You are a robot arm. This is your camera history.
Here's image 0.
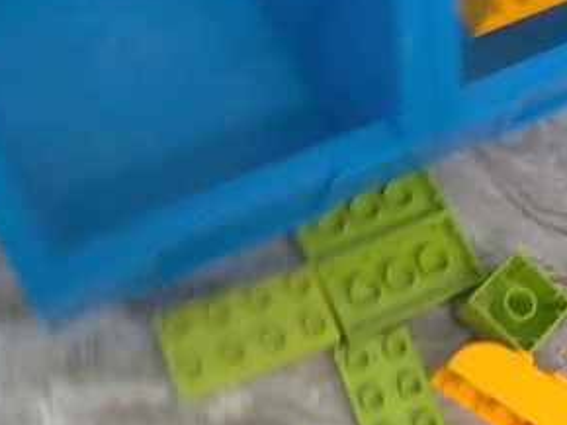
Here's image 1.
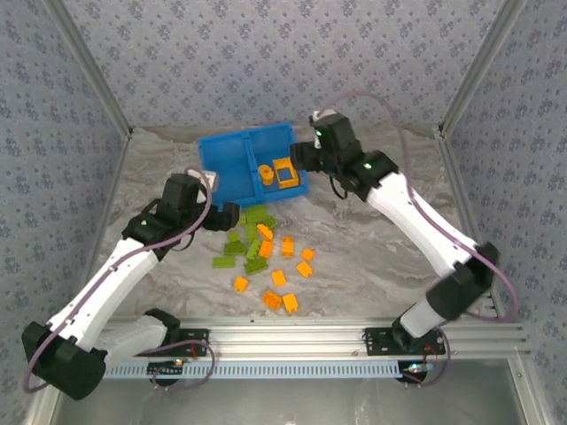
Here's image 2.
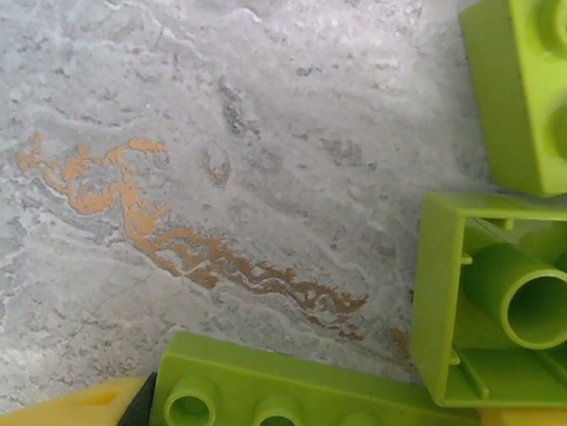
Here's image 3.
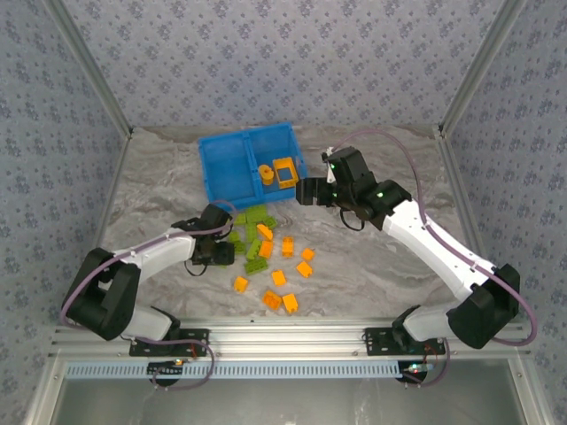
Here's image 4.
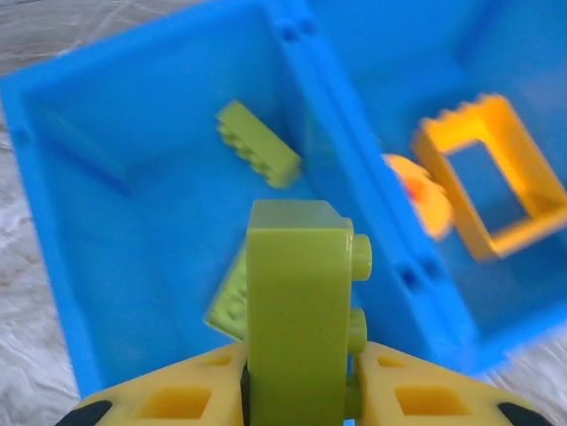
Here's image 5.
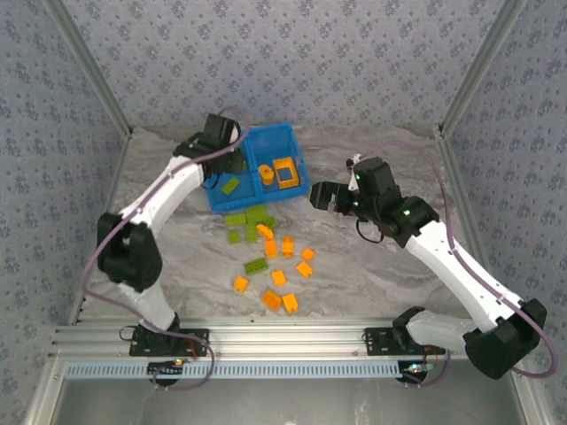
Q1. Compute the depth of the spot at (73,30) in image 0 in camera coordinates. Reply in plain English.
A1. The camera is 0.346 m from the spot at (73,30) in image 0.

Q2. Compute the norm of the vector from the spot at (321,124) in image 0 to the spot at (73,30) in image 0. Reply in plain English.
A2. Close to 0.116 m.

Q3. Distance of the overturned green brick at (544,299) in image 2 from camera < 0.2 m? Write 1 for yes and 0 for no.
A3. 1

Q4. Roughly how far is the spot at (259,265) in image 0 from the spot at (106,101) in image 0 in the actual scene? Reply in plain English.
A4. They're about 0.097 m apart.

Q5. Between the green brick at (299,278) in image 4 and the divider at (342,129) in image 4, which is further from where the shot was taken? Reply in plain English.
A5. That would be the divider.

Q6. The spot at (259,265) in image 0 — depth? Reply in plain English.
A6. The depth is 0.314 m.

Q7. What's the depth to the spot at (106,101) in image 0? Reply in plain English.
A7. About 0.335 m.

